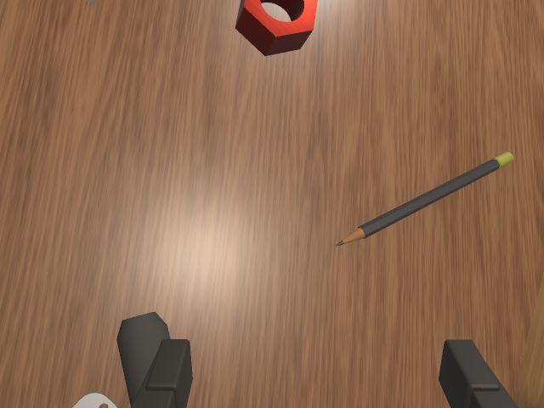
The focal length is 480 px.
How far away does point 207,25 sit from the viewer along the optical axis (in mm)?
260

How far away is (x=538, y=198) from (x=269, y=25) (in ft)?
0.649

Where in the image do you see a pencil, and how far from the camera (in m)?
[427, 198], 0.270 m

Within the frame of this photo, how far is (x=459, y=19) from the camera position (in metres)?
0.315

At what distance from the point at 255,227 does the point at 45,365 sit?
0.111m

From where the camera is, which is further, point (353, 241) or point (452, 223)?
point (452, 223)

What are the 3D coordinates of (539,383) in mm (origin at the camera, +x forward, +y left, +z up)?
(256, -141, -95)

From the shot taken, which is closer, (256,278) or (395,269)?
(256,278)

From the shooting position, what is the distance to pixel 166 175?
236 mm

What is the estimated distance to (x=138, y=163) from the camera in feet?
0.765

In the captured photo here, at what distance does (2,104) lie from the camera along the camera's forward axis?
0.221 metres

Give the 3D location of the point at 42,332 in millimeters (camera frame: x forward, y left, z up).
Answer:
(206, 98, -55)

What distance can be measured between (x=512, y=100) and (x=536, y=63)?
39 mm

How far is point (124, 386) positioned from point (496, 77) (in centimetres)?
28.5

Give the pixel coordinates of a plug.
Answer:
(139, 348)

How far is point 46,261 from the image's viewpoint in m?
0.212

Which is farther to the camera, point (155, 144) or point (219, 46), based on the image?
point (219, 46)

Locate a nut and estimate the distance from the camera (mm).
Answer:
[274, 31], 248 mm

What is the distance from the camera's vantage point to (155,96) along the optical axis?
0.243 m

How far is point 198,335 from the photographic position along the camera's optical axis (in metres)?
0.224
